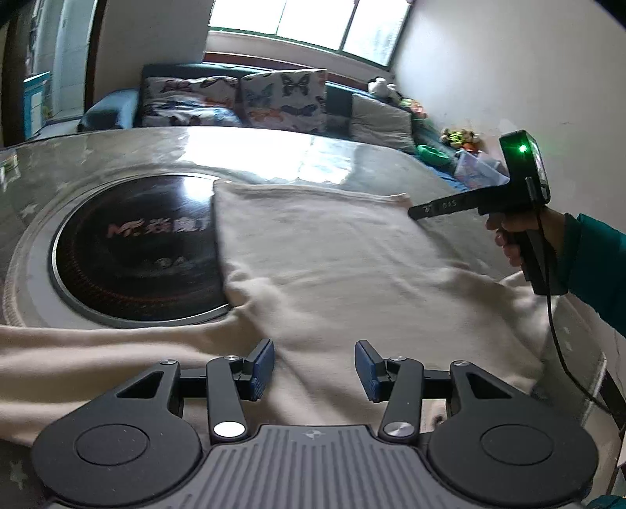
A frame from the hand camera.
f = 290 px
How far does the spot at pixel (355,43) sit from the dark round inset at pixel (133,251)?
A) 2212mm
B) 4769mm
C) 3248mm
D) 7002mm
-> C
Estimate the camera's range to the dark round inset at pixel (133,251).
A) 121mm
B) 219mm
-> B
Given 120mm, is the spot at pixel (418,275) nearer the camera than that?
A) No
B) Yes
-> A
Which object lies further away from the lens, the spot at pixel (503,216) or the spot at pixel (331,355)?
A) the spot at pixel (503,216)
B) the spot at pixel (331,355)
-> A
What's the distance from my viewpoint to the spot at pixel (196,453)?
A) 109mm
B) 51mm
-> B
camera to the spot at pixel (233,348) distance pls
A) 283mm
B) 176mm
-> B
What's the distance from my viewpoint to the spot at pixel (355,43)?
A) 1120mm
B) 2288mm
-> B
